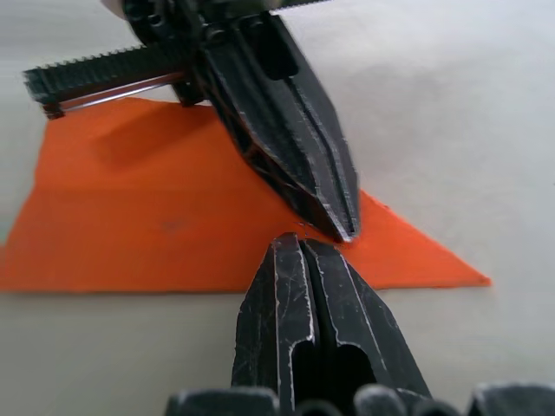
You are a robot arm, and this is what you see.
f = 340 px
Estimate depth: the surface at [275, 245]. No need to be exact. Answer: About 9 cm.
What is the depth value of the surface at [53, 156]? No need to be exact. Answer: About 12 cm.
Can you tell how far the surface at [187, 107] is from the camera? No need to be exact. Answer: About 12 cm.
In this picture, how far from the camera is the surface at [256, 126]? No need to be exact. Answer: About 9 cm.
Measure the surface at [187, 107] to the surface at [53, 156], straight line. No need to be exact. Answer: About 5 cm.
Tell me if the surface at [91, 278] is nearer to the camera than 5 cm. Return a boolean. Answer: False
